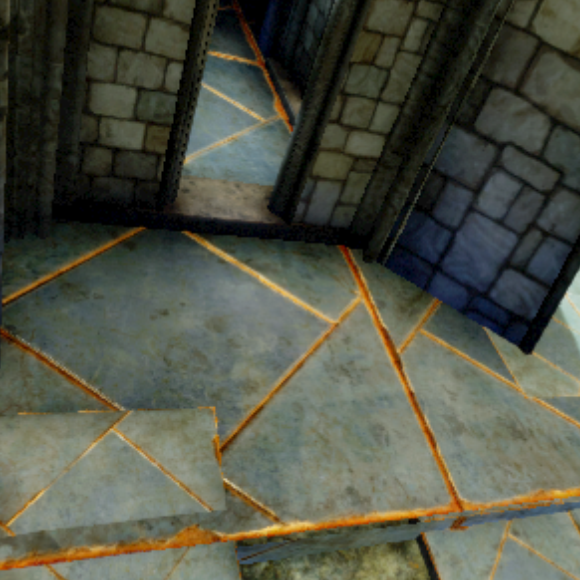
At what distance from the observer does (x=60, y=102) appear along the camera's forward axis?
3.75m

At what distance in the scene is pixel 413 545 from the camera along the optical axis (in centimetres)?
350

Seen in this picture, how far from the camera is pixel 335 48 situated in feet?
13.1

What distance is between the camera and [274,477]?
10.9ft

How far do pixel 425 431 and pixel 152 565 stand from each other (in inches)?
69.4

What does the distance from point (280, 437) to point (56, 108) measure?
2164mm

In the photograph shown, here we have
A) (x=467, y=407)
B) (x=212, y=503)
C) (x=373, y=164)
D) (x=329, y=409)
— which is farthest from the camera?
(x=373, y=164)

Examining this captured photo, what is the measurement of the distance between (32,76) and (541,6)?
287cm

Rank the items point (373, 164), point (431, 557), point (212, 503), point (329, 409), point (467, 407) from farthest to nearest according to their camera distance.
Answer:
1. point (373, 164)
2. point (467, 407)
3. point (329, 409)
4. point (431, 557)
5. point (212, 503)

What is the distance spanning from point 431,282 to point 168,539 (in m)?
2.78

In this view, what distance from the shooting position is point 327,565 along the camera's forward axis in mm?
3284

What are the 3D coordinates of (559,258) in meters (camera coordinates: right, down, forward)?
(1.88, -0.22, 4.26)

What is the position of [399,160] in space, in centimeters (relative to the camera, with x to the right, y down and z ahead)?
(81, -94, 456)

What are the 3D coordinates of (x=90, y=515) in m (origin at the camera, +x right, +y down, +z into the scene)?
(-0.87, 1.00, 2.93)

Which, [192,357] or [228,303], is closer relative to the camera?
[192,357]

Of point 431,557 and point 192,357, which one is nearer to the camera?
point 431,557

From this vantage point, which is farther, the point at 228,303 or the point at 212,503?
the point at 228,303

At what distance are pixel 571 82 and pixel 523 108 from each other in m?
0.32

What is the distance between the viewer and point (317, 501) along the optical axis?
3.29 meters

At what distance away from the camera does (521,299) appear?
454 cm

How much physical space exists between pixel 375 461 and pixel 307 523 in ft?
1.92

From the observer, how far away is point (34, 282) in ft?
12.7

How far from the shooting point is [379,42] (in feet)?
13.0
